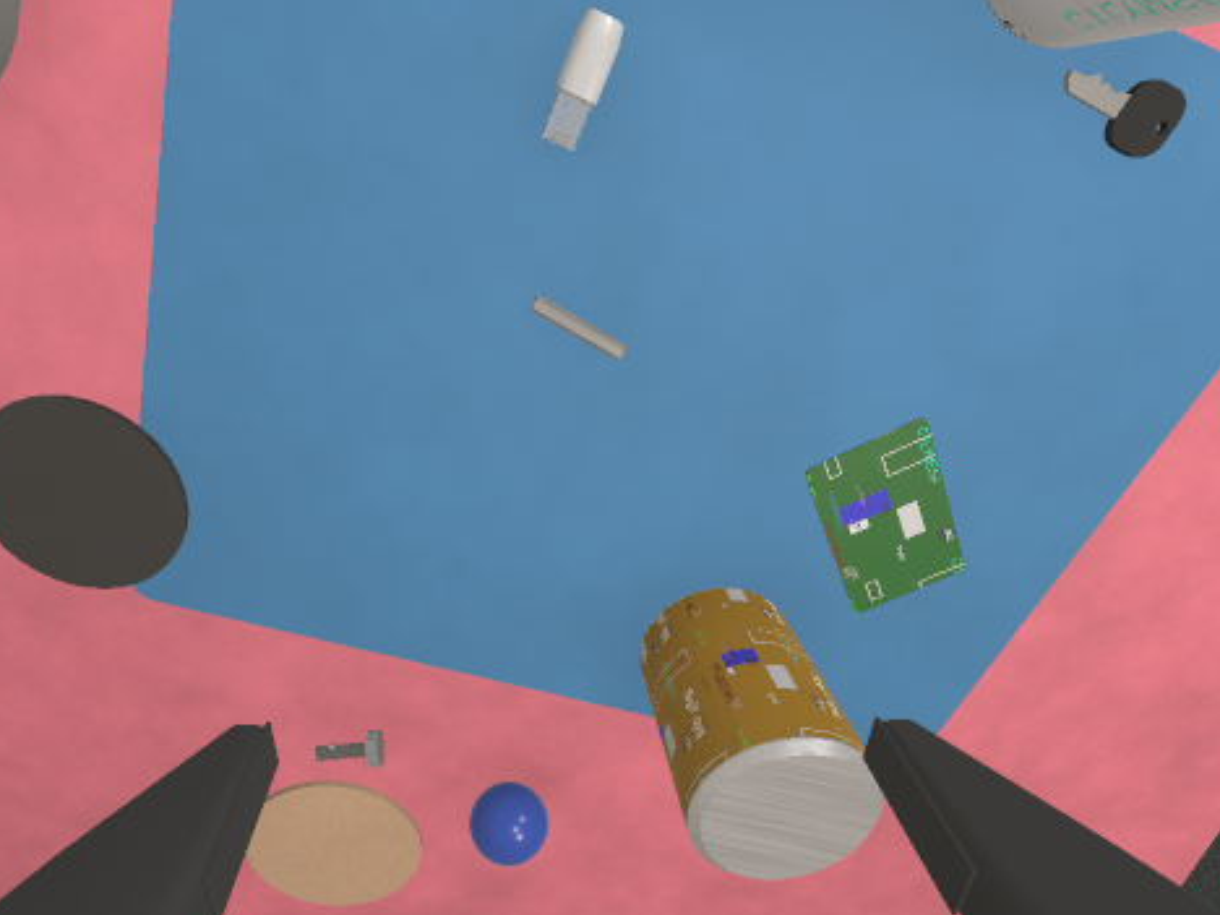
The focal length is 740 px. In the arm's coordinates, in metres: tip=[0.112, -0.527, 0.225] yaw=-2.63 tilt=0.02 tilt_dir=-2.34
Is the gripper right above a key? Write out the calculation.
Key: pixel (1130, 110)
Spot straight below the gripper: (523, 389)
Gap right in the image: about 0.212 m
Gap up in the image: about 0.096 m
Image right, in the arm's axes = (cos(yaw), sin(yaw)) = (cos(-2.63), sin(-2.63)) = (-0.872, -0.490)
Image up, in the arm's axes = (-sin(yaw), cos(yaw)) = (0.490, -0.872)
Move = gap right * image right + gap up * image up = 0.212 * (-0.872, -0.490) + 0.096 * (0.490, -0.872) = (-0.138, -0.188) m
Target = tip + move = (0.112, -0.527) + (-0.138, -0.188) = (-0.026, -0.715) m
Distance to move = sqrt((-0.138)^2 + (-0.188)^2) = 0.233 m
Lined up (within 0.02 m)? 0.233 >= 0.02, so no
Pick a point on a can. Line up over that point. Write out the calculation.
Can: pixel (754, 739)
Spot straight below the gripper: (523, 389)
Gap right in the image: about 0.079 m
Gap up in the image: about -0.099 m
Image right, in the arm's axes = (cos(yaw), sin(yaw)) = (cos(-2.63), sin(-2.63)) = (-0.872, -0.490)
Image up, in the arm's axes = (-sin(yaw), cos(yaw)) = (0.490, -0.872)
Move = gap right * image right + gap up * image up = 0.079 * (-0.872, -0.490) + (-0.099) * (0.490, -0.872) = (-0.117, 0.048) m
Target = tip + move = (0.112, -0.527) + (-0.117, 0.048) = (-0.005, -0.479) m
Distance to move = sqrt((-0.117)^2 + 0.048^2) = 0.126 m
Lined up before moving (within 0.02 m)? 0.126 >= 0.02, so no
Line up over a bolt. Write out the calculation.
Bolt: pixel (355, 749)
Spot straight below the gripper: (523, 389)
Gap right in the image: about -0.088 m
Gap up in the image: about -0.185 m
Image right, in the arm's axes = (cos(yaw), sin(yaw)) = (cos(-2.63), sin(-2.63)) = (-0.872, -0.490)
Image up, in the arm's axes = (-sin(yaw), cos(yaw)) = (0.490, -0.872)
Move = gap right * image right + gap up * image up = -0.088 * (-0.872, -0.490) + (-0.185) * (0.490, -0.872) = (-0.014, 0.204) m
Target = tip + move = (0.112, -0.527) + (-0.014, 0.204) = (0.098, -0.323) m
Distance to move = sqrt((-0.014)^2 + 0.204^2) = 0.204 m
Lined up before moving (within 0.02 m)? 0.204 >= 0.02, so no
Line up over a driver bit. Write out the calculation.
Driver bit: pixel (577, 327)
Spot straight below the gripper: (523, 389)
Gap right in the image: about 0.021 m
Gap up in the image: about 0.026 m
Image right, in the arm's axes = (cos(yaw), sin(yaw)) = (cos(-2.63), sin(-2.63)) = (-0.872, -0.490)
Image up, in the arm's axes = (-sin(yaw), cos(yaw)) = (0.490, -0.872)
Move = gap right * image right + gap up * image up = 0.021 * (-0.872, -0.490) + 0.026 * (0.490, -0.872) = (-0.006, -0.033) m
Target = tip + move = (0.112, -0.527) + (-0.006, -0.033) = (0.106, -0.560) m
Distance to move = sqrt((-0.006)^2 + (-0.033)^2) = 0.034 m
Lined up before moving (within 0.02 m)? 0.034 >= 0.02, so no
